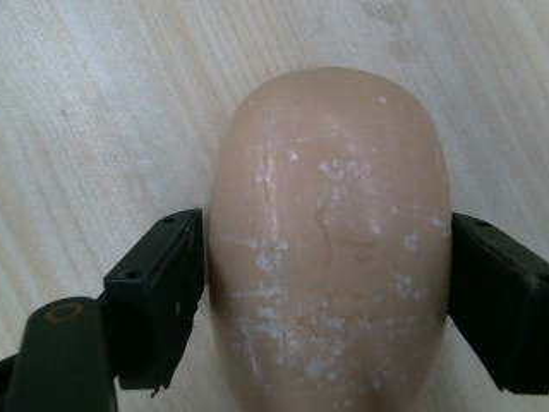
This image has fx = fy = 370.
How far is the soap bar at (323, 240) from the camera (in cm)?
7.6
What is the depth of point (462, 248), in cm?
8.3
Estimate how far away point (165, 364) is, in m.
0.070
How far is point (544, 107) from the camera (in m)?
0.105
